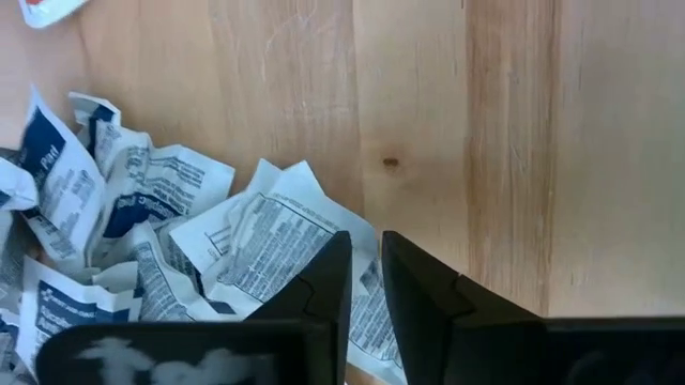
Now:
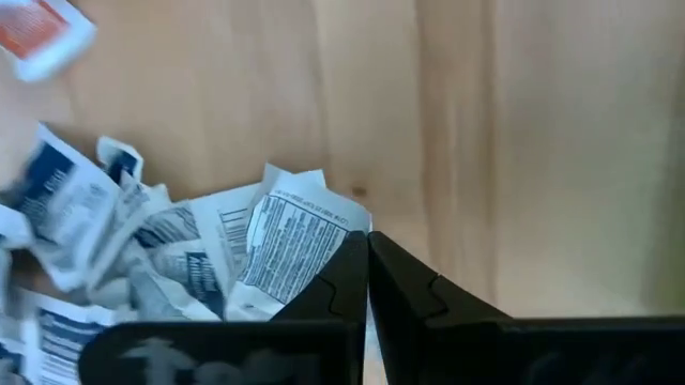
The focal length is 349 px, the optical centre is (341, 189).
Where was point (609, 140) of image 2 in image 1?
out of view
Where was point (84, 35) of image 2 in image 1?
out of view
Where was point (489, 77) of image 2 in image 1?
[561, 35]
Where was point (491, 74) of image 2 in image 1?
[564, 31]
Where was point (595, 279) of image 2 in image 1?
out of view
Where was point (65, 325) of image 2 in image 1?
[64, 303]
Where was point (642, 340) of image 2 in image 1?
on the gripper
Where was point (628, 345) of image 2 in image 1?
on the gripper
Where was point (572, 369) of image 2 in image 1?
on the gripper
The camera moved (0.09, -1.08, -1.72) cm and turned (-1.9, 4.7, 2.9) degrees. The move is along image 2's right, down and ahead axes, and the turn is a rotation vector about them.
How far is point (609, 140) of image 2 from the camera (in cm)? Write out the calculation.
In image 1: out of view, so can't triangulate
Depth by eye ≈ 11.7 cm
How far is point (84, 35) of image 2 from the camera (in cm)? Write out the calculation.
In image 1: out of view, so can't triangulate
Depth by eye ≈ 11.6 cm
